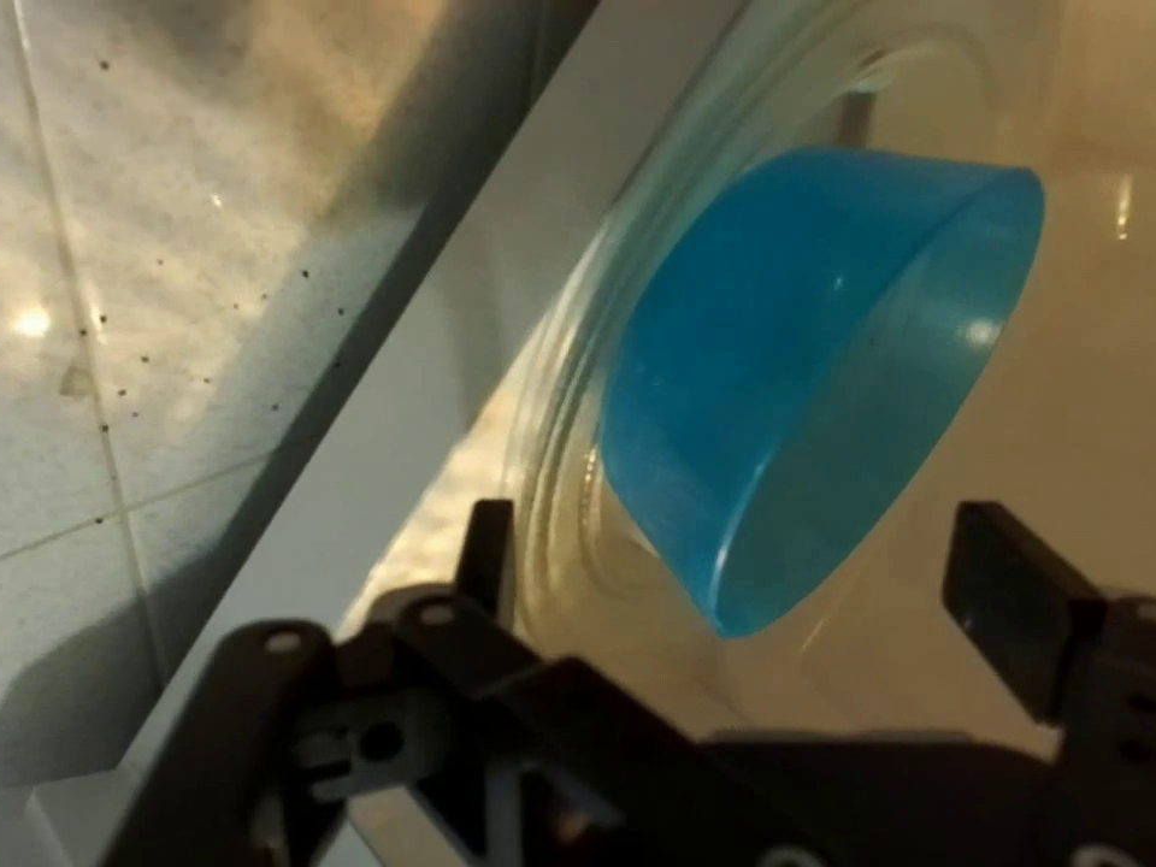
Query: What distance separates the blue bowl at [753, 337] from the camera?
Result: about 162 millimetres
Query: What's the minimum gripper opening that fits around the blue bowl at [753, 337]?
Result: about 95 millimetres
